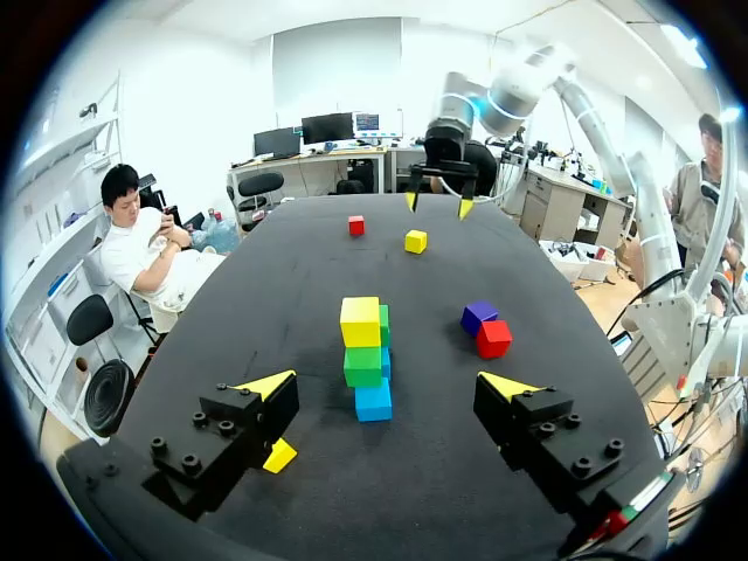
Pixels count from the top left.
How wide is the yellow cube seen at [359, 312], for grasping purposes? Reply in plain English. -> Somewhere near 30 millimeters.
Distance of the purple cube seen at [479, 312] relative to the yellow cube seen at [359, 312]? Reply in plain English. -> ~154 millimeters
Measure the straight-line distance from the red cube seen at [494, 336] to the blue cube seen at [372, 400]. Reply in plain English. -> I'd say 147 millimeters.
the depth at the purple cube seen at [479, 312]? Reply in plain English. -> It's 274 millimeters away.
